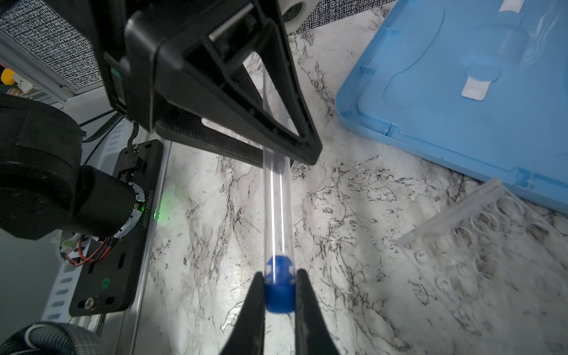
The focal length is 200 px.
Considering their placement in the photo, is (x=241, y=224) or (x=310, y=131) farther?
(x=241, y=224)

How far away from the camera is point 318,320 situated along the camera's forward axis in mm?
65

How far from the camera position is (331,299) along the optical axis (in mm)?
163

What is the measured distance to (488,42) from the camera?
226 mm

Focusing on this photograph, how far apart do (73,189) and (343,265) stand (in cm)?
23.5

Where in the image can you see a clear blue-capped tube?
(278,215)

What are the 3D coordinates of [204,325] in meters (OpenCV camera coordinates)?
(-0.064, 0.130, 0.178)

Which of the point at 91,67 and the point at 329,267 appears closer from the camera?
the point at 329,267

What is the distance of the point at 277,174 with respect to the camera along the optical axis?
10.4 cm

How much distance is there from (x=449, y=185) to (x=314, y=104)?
6.39 inches

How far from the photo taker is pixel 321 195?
8.01 inches

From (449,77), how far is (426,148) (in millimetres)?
95

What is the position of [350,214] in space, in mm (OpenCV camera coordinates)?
(71, 40, 188)

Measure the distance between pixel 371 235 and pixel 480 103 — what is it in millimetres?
168

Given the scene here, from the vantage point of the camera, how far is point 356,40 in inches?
11.53

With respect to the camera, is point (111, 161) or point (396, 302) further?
point (111, 161)

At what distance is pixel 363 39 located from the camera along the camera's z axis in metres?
0.290

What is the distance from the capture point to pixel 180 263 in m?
0.209
